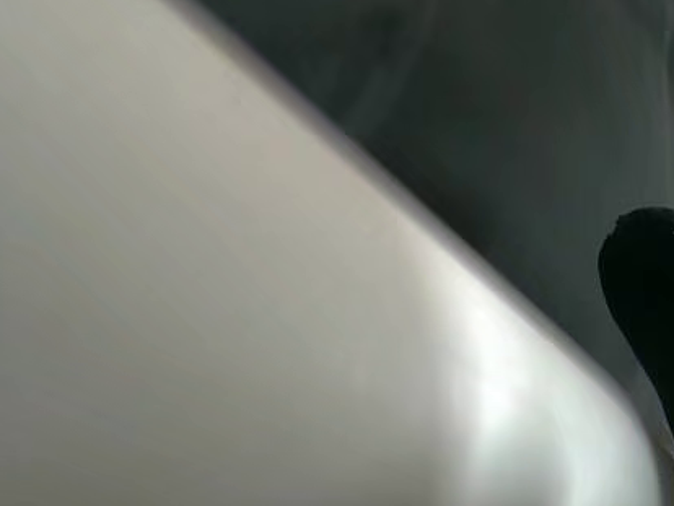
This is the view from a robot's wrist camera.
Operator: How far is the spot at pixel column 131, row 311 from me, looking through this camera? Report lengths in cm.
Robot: 10 cm
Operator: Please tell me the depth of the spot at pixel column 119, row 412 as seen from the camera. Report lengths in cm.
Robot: 10 cm
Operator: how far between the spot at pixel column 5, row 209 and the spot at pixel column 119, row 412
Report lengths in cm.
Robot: 3 cm
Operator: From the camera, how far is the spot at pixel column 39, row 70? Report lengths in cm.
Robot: 10 cm
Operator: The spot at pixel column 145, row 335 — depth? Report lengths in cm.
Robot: 10 cm
